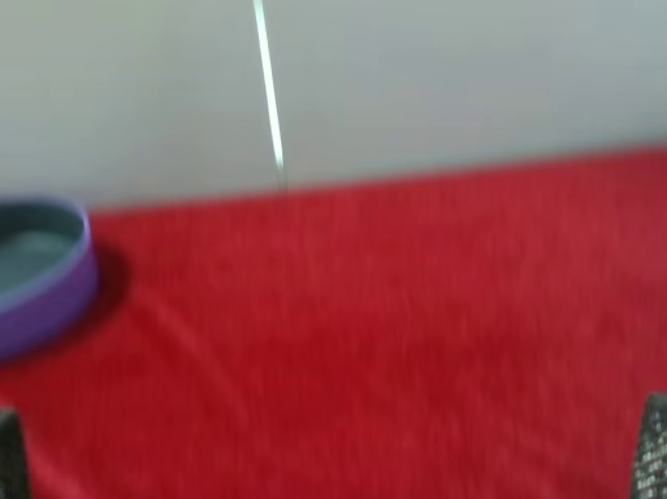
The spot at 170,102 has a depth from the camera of fifty-nine centimetres.
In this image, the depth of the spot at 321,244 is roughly fifty-five centimetres.
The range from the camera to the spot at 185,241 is fifty-seven centimetres.
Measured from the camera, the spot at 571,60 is sixty centimetres away.
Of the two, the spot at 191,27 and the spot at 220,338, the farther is the spot at 191,27.
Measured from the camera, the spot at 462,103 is sixty-one centimetres away.
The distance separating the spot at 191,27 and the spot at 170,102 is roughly six centimetres.
